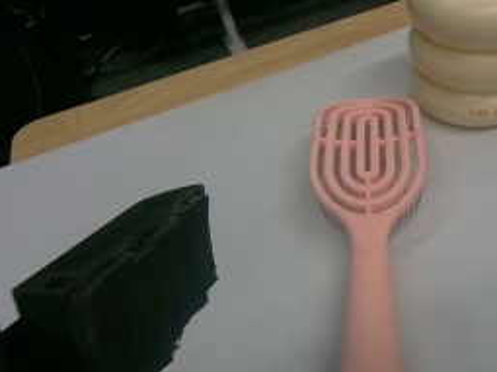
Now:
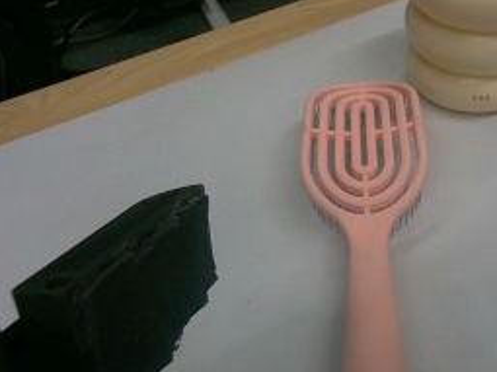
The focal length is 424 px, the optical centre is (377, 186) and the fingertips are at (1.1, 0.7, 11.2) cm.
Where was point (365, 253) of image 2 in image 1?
[365, 250]
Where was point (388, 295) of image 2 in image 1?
[386, 286]
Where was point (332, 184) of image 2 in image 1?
[337, 187]
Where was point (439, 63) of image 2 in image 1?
[440, 81]
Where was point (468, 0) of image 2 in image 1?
[464, 22]
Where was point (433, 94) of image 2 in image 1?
[435, 110]
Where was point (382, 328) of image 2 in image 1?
[379, 321]
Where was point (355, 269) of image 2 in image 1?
[355, 265]
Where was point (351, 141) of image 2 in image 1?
[356, 149]
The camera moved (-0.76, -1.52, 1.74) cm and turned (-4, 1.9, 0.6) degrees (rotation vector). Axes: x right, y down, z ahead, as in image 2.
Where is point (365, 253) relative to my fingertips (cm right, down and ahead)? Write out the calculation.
In image 1: (365, 250)
Lens distortion: small
With the camera's turn undone = (365, 250) rotated by (4, -1.9, -0.6) degrees = (352, 220)
Shift in y = 220 - 253 = -33 px
Pixels from centre = 220 - 186 = 34 px
Depth = (focal length * move down - pixels from centre * move ahead) / shift = (424 * (-1.52) - 34 * 1.74) / (-33) = (-644.48 - 59.16) / (-33) = -703.64 / (-33) = 21.3 cm
Right of the camera = (x - centre x) * depth / focal length = (365 - 377) * 21.3 / 424 = -0.6 cm
Down from the camera = (y - centre y) * depth / focal length = (253 - 186) * 21.3 / 424 = 3.4 cm
From the fingertips = (right, down, depth) - fingertips = (-0.6, 3.4, 21.3) - (1.1, 0.7, 11.2) = (-1.7, 2.7, 10.1) cm
Between the fingers? no
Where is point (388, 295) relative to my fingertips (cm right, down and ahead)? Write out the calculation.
In image 1: (386, 286)
Lens distortion: small
With the camera's turn undone = (386, 286) rotated by (4, -1.9, -0.6) degrees = (373, 255)
Shift in y = 255 - 295 = -40 px
Pixels from centre = 255 - 186 = 69 px
Depth = (focal length * move down - pixels from centre * move ahead) / shift = (424 * (-1.52) - 69 * 1.74) / (-40) = (-644.48 - 120.06) / (-40) = -764.54 / (-40) = 19.1 cm
Right of the camera = (x - centre x) * depth / focal length = (388 - 377) * 19.1 / 424 = 0.5 cm
Down from the camera = (y - centre y) * depth / focal length = (295 - 186) * 19.1 / 424 = 4.9 cm
From the fingertips = (right, down, depth) - fingertips = (0.5, 4.9, 19.1) - (1.1, 0.7, 11.2) = (-0.6, 4.2, 7.9) cm
Between the fingers? no
